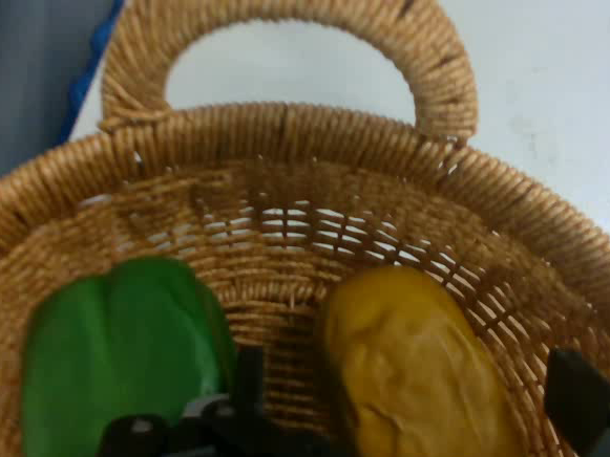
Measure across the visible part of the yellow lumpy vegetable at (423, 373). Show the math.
True size ≈ 4.6 cm
Opposite edges: (348, 397), (489, 352)
Apparent size = √((489 - 348)² + (397 - 352)²) = 148 px
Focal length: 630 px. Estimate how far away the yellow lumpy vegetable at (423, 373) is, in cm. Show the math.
Distance = focal length · true size / apparent size = 630 · 4.6 / 148 = 19.6 cm
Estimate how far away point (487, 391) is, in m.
0.187
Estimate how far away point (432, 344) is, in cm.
18.9
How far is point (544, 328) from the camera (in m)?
0.216
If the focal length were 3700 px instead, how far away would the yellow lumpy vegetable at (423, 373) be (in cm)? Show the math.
Distance = focal length · true size / apparent size = 3700 · 4.6 / 148 = 115.0 cm
